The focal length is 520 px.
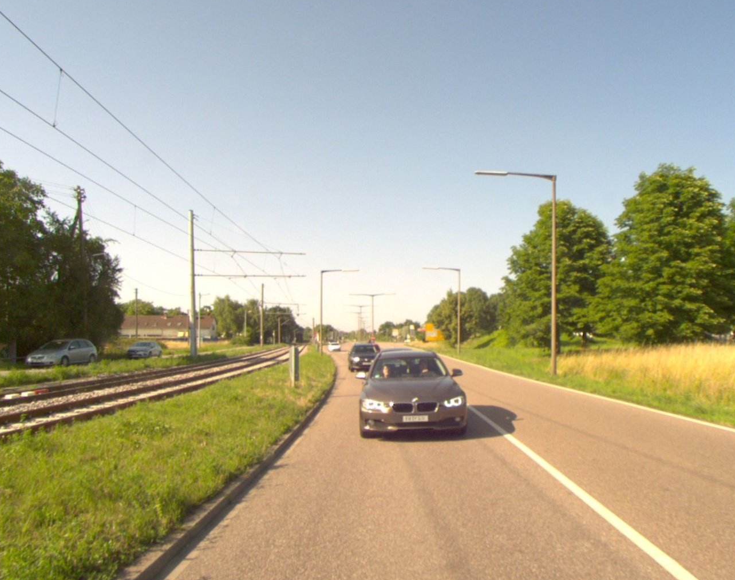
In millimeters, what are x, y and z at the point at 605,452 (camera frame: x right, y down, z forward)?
(3586, 2422, 7337)

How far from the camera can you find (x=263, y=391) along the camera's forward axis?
13.8 meters

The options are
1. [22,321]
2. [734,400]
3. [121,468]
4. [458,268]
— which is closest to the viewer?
[121,468]

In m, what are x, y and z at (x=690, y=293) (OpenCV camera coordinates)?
(16.41, 0.21, 25.60)

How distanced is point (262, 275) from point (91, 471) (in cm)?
3134

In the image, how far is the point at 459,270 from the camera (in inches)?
2059

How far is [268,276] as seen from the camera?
120 ft

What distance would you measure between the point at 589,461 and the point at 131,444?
6158mm

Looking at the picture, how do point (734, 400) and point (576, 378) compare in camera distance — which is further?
point (576, 378)

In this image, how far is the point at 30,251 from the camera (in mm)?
36588

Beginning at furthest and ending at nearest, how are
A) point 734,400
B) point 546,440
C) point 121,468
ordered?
point 734,400
point 546,440
point 121,468

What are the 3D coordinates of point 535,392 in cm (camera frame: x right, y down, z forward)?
(563, 339, 1665)

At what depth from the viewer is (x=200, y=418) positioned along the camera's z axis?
9.00 metres

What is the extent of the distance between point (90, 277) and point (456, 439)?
34868 millimetres

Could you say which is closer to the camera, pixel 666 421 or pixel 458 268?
pixel 666 421

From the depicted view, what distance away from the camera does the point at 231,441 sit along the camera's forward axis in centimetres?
765

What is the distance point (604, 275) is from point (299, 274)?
20328 millimetres

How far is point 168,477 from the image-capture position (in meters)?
5.57

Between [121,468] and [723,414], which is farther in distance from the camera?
[723,414]

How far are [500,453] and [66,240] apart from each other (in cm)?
3588

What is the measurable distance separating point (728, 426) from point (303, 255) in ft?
100

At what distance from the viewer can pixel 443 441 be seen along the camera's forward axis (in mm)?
8651

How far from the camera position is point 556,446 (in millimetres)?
7868
